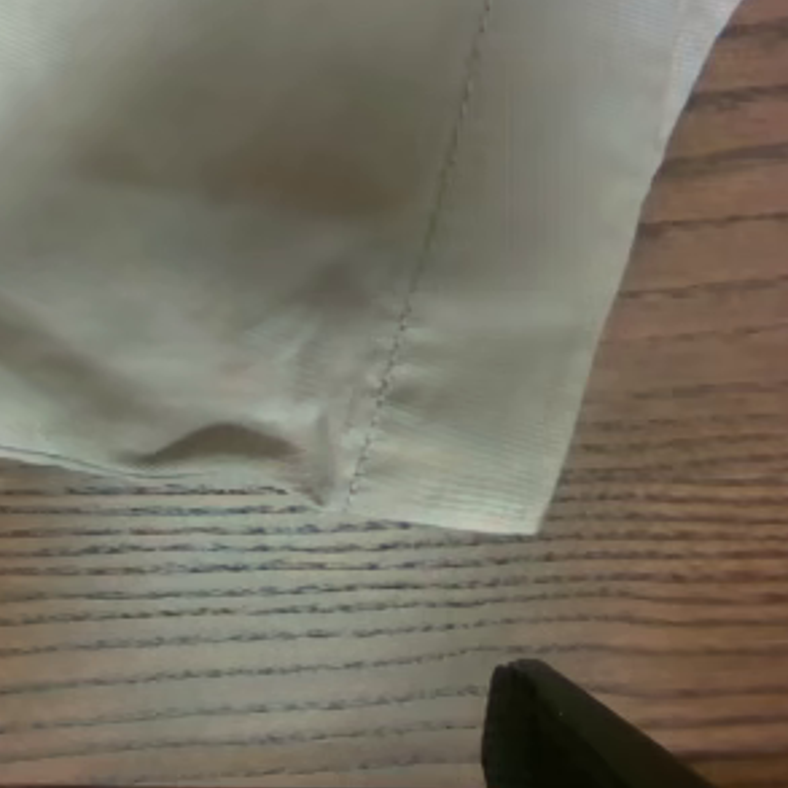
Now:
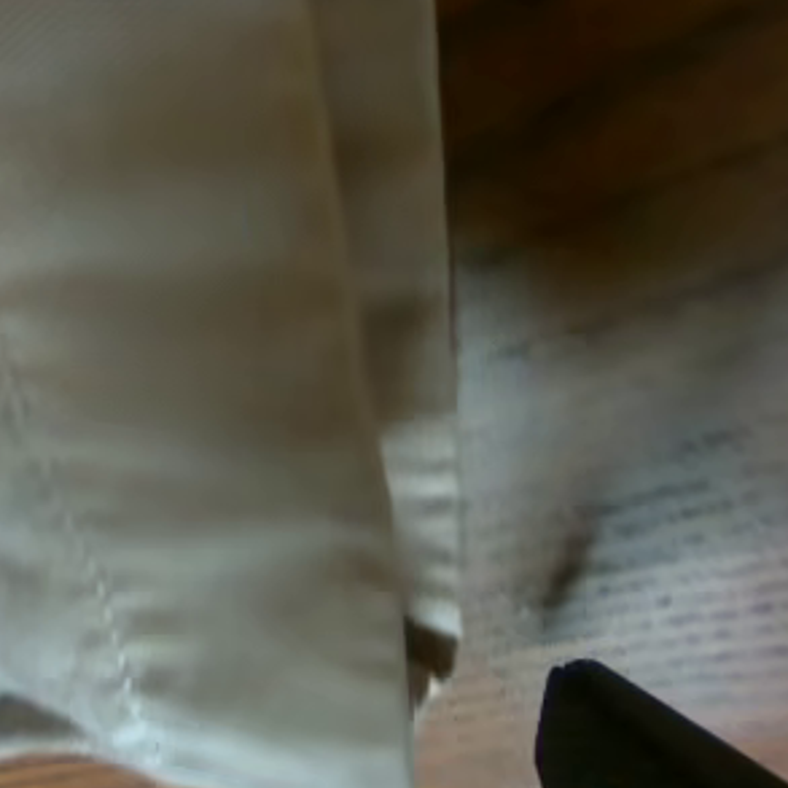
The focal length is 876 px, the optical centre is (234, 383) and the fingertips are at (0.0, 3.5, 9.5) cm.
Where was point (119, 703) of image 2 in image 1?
[371, 407]
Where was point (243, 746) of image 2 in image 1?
[450, 447]
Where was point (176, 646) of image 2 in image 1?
[433, 371]
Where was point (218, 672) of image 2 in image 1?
[454, 395]
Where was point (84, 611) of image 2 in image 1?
[382, 333]
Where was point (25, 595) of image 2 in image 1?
[351, 309]
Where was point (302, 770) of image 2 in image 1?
[487, 467]
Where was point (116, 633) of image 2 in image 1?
[395, 355]
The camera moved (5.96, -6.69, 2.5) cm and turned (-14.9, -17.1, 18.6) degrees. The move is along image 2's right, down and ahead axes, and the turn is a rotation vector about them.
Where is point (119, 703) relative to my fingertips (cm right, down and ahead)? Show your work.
In image 1: (371, 407)
Lens distortion: small
Corrected for the turn = (371, 407) rotated by (14.9, 17.1, -18.6) degrees = (629, 70)
Parallax in y = 70 - 703 = -633 px
Pixels from centre = 70 - 383 = -313 px
Depth = (focal length * move down - pixels from centre * move ahead) / parallax = (876 * (-6.69) - (-313) * 2.5) / (-633) = (-5860.44 - (-782.5)) / (-633) = -5077.94 / (-633) = 8.0 cm
Right of the camera = (x - centre x) * depth / focal length = (119 - 234) * 8.0 / 876 = -1.1 cm
Down from the camera = (y - centre y) * depth / focal length = (703 - 383) * 8.0 / 876 = 2.9 cm
From the fingertips = (right, down, depth) - fingertips = (-1.1, 2.9, 8.0) - (0.0, 3.5, 9.5) = (-1.1, -0.6, -1.5) cm
Would the fingertips close on that exact spot? maybe
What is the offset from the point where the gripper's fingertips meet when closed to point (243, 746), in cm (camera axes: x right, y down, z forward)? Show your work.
In image 1: (450, 447)
Lens distortion: small
Corrected for the turn = (450, 447) rotated by (14.9, 17.1, -18.6) degrees = (738, 80)
Parallax in y = 80 - 746 = -666 px
Pixels from centre = 80 - 383 = -303 px
Depth = (focal length * move down - pixels from centre * move ahead) / parallax = (876 * (-6.69) - (-303) * 2.5) / (-666) = (-5860.44 - (-757.5)) / (-666) = -5102.94 / (-666) = 7.7 cm
Right of the camera = (x - centre x) * depth / focal length = (243 - 234) * 7.7 / 876 = 0.1 cm
Down from the camera = (y - centre y) * depth / focal length = (746 - 383) * 7.7 / 876 = 3.2 cm
From the fingertips = (right, down, depth) - fingertips = (0.1, 3.2, 7.7) - (0.0, 3.5, 9.5) = (0.1, -0.3, -1.8) cm
Would the fingertips close on that exact spot? maybe
